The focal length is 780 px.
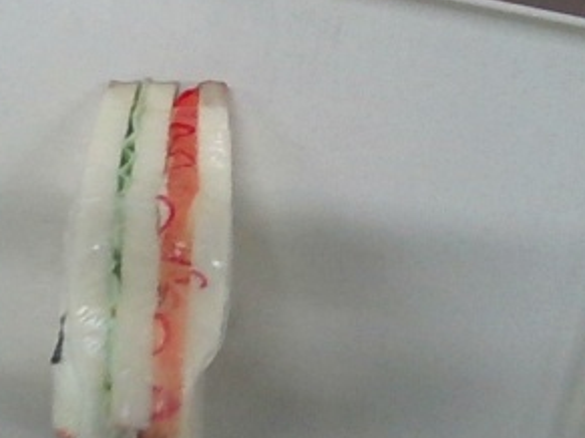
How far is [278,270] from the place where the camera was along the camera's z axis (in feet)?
1.04

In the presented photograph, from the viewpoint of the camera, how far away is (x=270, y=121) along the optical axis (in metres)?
0.30

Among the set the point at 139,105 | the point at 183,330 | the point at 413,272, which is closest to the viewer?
the point at 183,330

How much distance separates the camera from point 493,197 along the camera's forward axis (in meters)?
0.33

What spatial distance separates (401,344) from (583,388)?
84mm

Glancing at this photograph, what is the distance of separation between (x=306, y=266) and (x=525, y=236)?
0.09 m

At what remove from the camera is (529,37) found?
31.6 centimetres

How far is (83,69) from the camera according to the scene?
290 millimetres

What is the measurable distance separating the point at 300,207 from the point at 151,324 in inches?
4.00

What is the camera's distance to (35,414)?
1.025ft

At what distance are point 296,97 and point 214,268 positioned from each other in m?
0.09

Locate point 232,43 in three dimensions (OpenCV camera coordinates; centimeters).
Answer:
(-2.4, -6.7, 29.7)

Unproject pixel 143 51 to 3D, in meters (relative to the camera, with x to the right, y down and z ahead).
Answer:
(-0.057, -0.063, 0.292)

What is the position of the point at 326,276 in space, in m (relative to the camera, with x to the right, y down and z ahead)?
(0.013, 0.023, 0.321)

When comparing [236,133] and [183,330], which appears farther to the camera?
[236,133]

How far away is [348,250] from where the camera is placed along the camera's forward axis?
0.32 metres

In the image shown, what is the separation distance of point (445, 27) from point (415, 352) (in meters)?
0.13

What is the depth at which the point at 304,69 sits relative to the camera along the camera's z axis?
0.996 feet

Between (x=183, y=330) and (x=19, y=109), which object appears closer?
(x=183, y=330)

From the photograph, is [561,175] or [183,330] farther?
[561,175]

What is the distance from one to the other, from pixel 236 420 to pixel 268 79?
0.14 m

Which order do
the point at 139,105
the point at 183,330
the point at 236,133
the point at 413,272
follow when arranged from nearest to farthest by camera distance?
1. the point at 183,330
2. the point at 139,105
3. the point at 236,133
4. the point at 413,272

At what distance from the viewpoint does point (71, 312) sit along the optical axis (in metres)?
0.23
